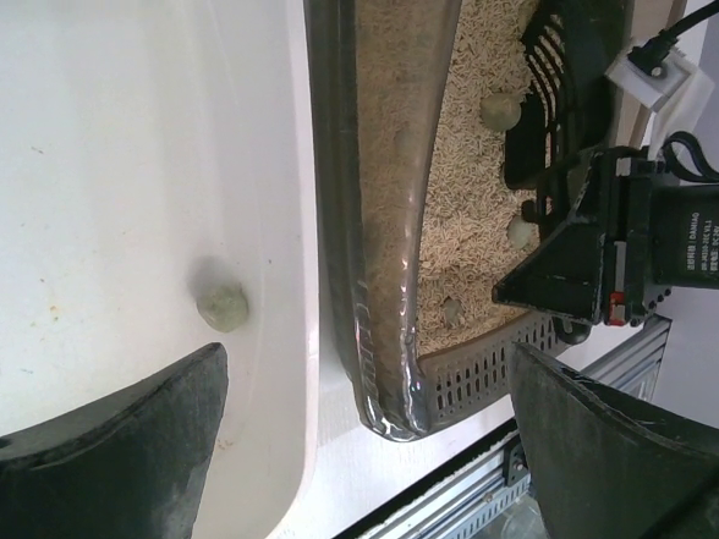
Compute the lateral displacement of the white tray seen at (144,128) from the center of the fingertips. (Unit: centimeters)
11.2 cm to the left
Compute the lateral displacement of the litter box seen at (411,396) from the center of the fingertips. (Unit: centimeters)
2.7 cm to the right
How far must you still advance to be level with the litter box seen at (411,396) (centimeters)?
6.2 cm
how much further forward from the fingertips to the white tray
(Unit: centimeters)
13.5 cm
